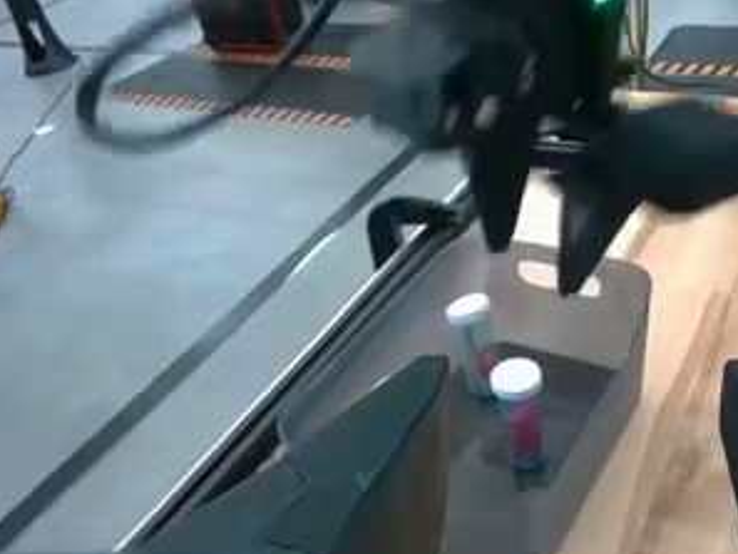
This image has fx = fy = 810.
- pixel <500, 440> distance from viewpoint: 48.4 centimeters
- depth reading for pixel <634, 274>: 45.7 centimeters
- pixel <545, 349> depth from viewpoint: 53.0 centimeters
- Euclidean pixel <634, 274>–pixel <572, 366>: 8.7 centimeters
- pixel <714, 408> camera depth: 45.9 centimeters
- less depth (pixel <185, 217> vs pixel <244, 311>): Pixel <244, 311>
